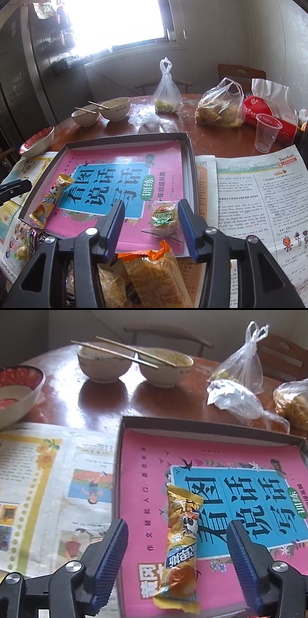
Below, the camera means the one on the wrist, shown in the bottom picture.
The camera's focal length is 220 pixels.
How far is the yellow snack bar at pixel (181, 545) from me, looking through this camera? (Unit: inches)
Around 6.4 in.
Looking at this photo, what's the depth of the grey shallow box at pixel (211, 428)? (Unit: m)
The camera is 0.289 m from the grey shallow box at pixel (211, 428).
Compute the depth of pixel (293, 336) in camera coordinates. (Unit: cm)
Close to 106.0 cm.
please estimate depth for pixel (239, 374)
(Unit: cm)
About 44.2 cm.
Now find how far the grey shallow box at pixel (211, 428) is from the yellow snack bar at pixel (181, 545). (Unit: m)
0.179 m or so.
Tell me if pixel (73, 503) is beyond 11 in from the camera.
nope
